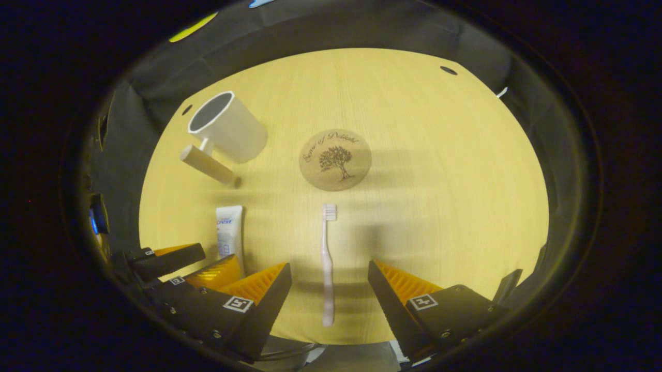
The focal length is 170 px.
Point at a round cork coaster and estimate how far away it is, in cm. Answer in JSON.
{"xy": [334, 158], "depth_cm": 21.4}
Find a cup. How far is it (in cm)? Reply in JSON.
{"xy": [224, 124], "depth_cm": 15.4}
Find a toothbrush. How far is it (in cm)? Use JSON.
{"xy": [329, 207], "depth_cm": 19.9}
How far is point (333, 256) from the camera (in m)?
0.18
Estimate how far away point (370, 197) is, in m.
0.20
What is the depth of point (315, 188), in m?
0.21
